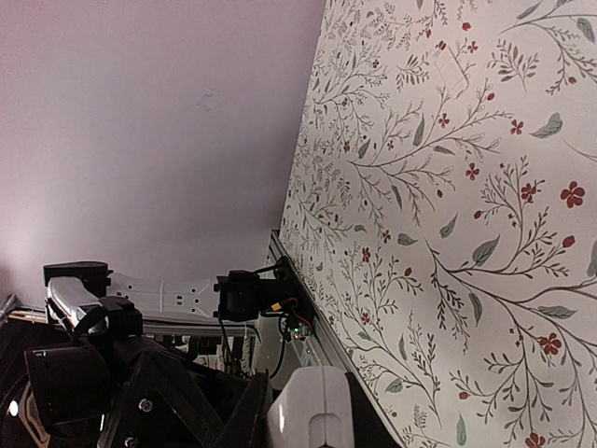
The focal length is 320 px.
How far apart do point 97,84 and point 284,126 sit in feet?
1.415

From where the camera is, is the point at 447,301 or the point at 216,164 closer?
the point at 447,301

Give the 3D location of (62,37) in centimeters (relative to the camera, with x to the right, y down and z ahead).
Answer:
(-50.4, -39.3, 46.5)

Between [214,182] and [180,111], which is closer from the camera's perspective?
[180,111]

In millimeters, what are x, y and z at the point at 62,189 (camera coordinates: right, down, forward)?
(-548, -76, 592)

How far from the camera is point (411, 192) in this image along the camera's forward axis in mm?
307

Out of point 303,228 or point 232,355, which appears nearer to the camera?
point 303,228

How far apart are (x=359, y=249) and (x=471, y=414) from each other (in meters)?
0.240

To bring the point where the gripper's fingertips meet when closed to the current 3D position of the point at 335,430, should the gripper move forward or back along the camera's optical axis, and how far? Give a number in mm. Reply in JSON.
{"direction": "back", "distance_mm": 34}

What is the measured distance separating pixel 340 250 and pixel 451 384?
0.816ft

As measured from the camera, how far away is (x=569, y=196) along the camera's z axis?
0.150m

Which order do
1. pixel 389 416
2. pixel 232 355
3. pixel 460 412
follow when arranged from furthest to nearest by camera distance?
pixel 232 355
pixel 389 416
pixel 460 412

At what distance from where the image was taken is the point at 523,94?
0.181 metres

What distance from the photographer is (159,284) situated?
0.486 m

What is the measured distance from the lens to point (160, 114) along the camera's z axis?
23.85 inches

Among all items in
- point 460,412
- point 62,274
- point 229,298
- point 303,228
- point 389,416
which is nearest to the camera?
point 460,412

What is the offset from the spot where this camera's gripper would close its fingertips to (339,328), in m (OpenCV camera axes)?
(0.053, 0.093, 0.332)

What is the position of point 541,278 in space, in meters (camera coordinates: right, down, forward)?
(0.159, 0.037, 0.166)

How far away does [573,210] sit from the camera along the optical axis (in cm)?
14.7

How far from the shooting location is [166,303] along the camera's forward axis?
1.582ft

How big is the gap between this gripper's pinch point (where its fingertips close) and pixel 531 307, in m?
0.174

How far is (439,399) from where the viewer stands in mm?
235

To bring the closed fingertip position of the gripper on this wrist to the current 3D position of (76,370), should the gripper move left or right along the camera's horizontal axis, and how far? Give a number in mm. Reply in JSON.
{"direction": "left", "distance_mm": 155}

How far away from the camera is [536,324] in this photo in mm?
164

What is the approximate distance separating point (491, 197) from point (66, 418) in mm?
352

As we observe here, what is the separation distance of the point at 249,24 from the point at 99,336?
0.634 metres

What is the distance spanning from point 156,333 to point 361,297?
0.639 m
